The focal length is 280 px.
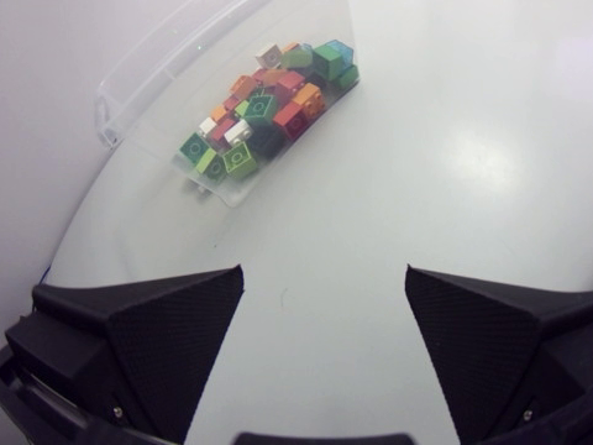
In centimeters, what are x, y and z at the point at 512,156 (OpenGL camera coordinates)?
(20.7, 6.1, -20.7)

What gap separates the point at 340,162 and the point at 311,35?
13.7 centimetres

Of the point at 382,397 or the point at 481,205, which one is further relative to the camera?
the point at 481,205

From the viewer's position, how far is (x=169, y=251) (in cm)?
33.7

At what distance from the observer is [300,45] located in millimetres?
232

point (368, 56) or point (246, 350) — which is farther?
point (368, 56)

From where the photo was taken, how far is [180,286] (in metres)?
0.072

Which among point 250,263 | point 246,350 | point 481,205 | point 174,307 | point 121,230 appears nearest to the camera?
point 174,307

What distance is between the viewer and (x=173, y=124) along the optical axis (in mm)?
197

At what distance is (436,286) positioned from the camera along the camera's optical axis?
0.259ft

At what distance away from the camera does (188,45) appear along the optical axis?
0.516ft

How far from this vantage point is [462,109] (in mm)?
247

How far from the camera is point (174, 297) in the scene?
0.219 feet

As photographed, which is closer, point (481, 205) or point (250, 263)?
point (481, 205)

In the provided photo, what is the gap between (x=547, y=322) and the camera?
1.34 inches

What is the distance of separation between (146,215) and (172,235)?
8.4cm

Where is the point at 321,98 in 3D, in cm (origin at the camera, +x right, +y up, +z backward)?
(2.8, 14.4, -30.2)

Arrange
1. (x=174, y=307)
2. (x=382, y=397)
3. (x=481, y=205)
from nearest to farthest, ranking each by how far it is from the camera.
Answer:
(x=174, y=307)
(x=382, y=397)
(x=481, y=205)

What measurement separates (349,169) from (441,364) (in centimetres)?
22.5

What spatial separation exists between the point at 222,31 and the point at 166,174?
290 millimetres

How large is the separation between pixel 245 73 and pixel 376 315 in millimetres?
231

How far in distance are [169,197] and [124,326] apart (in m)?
0.367

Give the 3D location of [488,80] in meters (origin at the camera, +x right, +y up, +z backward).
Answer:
(0.227, 0.167, -0.244)
